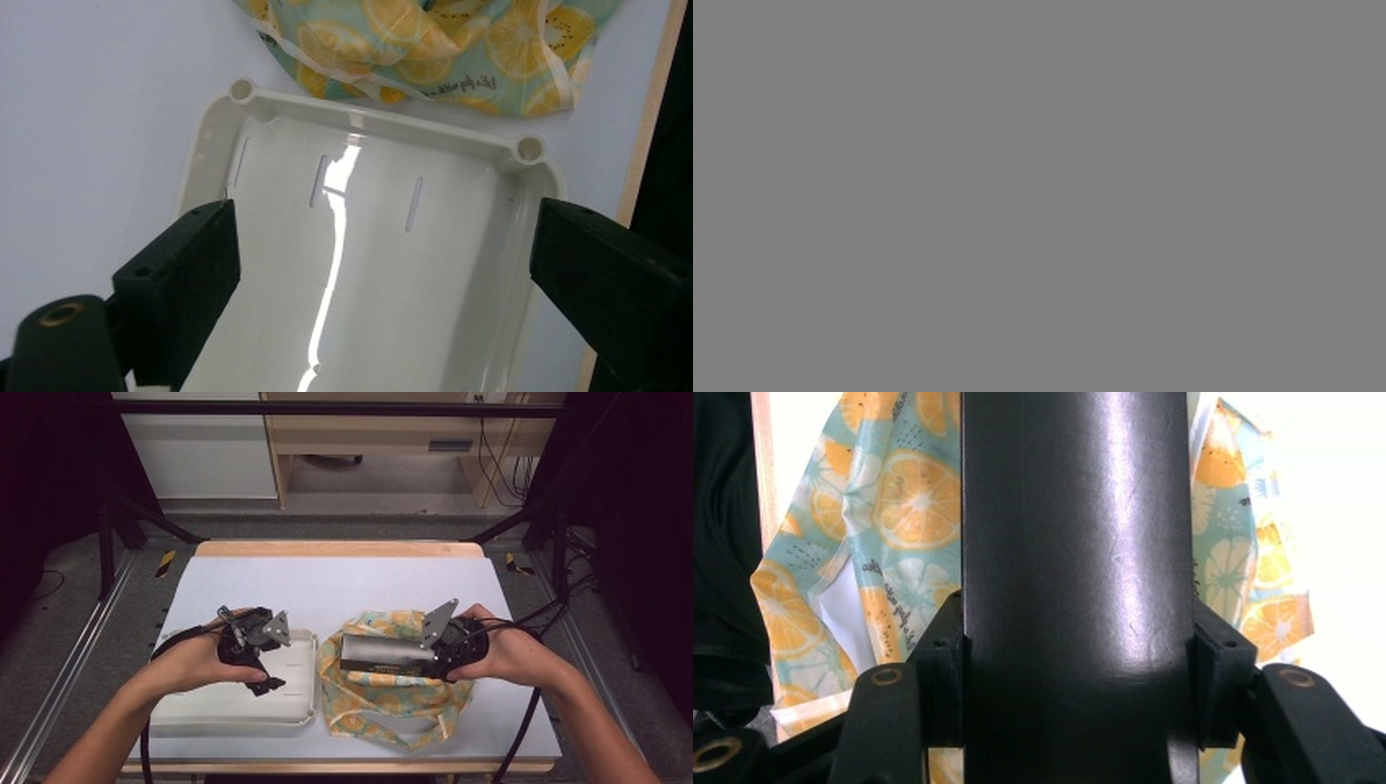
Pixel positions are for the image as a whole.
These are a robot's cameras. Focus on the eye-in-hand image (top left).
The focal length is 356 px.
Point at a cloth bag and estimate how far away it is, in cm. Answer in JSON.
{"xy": [425, 44], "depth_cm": 15.1}
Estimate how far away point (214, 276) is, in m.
0.08
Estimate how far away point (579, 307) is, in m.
0.08
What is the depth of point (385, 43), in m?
0.15
